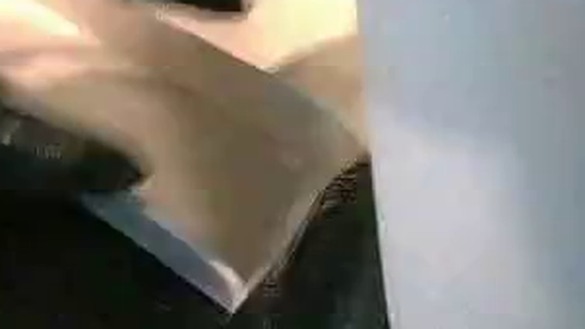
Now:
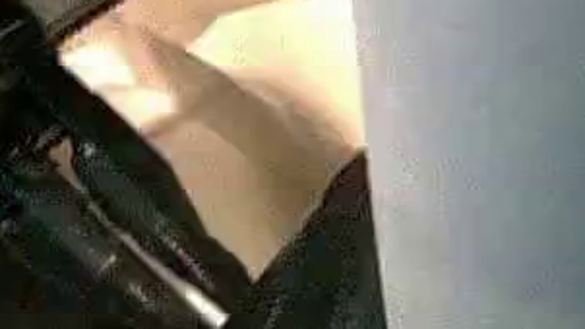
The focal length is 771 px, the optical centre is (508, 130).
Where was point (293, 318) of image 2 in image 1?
on the gripper
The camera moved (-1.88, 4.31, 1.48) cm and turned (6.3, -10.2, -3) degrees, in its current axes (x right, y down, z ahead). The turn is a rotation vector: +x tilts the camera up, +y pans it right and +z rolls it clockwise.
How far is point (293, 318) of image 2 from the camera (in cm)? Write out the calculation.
Same point in image 1: it moves with the camera, so can't triangulate
Estimated depth ≈ 7.1 cm
